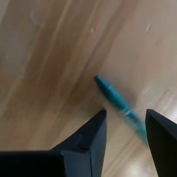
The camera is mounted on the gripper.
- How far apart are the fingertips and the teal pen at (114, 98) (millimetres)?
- 14 mm
